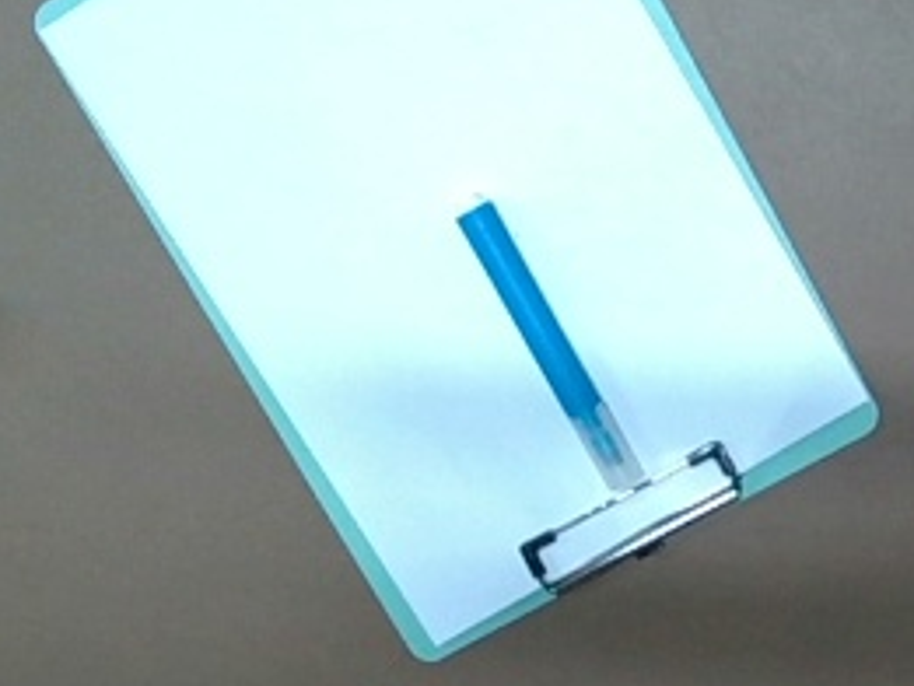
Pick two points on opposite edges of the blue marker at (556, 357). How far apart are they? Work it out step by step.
True size ≈ 12.9 cm
Opposite edges: (473, 211), (631, 488)
Size in the image = √((631 − 473)² + (488 − 211)²) = 319 px
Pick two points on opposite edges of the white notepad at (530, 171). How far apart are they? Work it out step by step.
True size ≈ 22.1 cm
Opposite edges: (233, 350), (698, 71)
Size in the image = √((698 − 233)² + (350 − 71)²) = 542 px
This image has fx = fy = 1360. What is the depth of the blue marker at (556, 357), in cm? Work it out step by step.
Depth = focal length × true size ÷ size in the image = 1360 × 12.9 ÷ 319 = 55.0 cm
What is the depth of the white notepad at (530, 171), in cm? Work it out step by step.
Depth = focal length × true size ÷ size in the image = 1360 × 22.1 ÷ 542 = 55.5 cm
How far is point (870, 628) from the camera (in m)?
0.57
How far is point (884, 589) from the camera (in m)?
0.57
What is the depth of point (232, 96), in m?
0.54
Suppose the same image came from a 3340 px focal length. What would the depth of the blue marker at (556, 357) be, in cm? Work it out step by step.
Depth = focal length × true size ÷ size in the image = 3340 × 12.9 ÷ 319 = 135.1 cm
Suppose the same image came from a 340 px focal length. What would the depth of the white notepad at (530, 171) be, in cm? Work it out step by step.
Depth = focal length × true size ÷ size in the image = 340 × 22.1 ÷ 542 = 13.9 cm
